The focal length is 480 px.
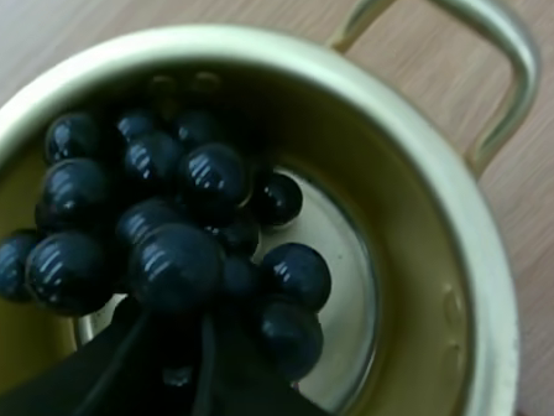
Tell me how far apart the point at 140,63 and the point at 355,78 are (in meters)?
0.06

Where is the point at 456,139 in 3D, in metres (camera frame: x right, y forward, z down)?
(0.074, 0.204, -0.029)

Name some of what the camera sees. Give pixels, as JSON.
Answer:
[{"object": "grapes", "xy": [166, 228]}]

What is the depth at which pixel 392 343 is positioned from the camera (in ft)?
0.59

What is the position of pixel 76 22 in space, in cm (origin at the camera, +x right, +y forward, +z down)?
(-9.4, 21.4, -8.7)

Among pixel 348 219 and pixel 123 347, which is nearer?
pixel 123 347

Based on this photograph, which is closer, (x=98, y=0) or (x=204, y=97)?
(x=204, y=97)

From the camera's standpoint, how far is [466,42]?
209 mm

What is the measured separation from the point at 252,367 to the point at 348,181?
0.11 meters

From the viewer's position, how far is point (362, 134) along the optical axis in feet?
0.46

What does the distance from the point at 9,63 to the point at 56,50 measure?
0.077 ft

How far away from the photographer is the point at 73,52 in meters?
0.21

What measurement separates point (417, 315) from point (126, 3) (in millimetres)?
182

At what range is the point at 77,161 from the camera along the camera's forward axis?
12.2 centimetres

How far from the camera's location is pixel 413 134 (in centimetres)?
12.9

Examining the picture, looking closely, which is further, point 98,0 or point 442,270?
point 98,0

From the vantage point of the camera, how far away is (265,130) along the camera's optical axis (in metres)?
0.17

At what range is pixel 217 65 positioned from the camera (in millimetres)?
136
